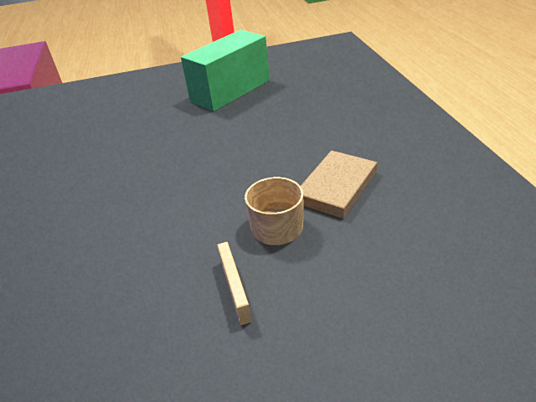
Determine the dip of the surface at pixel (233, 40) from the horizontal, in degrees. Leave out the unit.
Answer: 0
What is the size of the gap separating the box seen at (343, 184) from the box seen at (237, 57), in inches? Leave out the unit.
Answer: 7.5
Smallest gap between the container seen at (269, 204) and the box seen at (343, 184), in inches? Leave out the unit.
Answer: 0.4
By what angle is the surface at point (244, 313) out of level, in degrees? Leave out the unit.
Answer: 90
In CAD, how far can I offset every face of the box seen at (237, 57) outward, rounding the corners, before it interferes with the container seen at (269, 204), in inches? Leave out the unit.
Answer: 8.6
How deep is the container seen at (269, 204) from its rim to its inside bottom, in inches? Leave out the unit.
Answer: 1.3
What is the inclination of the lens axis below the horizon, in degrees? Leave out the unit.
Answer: 40
